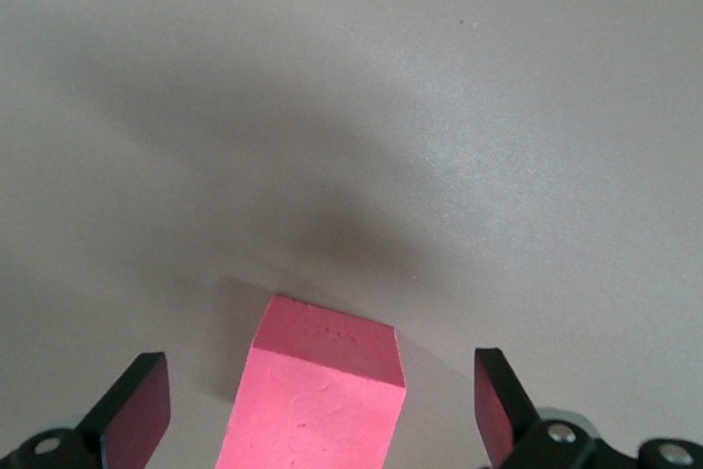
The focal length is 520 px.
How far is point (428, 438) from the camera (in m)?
0.254
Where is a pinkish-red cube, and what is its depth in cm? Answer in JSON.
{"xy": [313, 410], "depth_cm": 19.2}
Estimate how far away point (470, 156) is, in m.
0.241
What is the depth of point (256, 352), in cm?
19.2
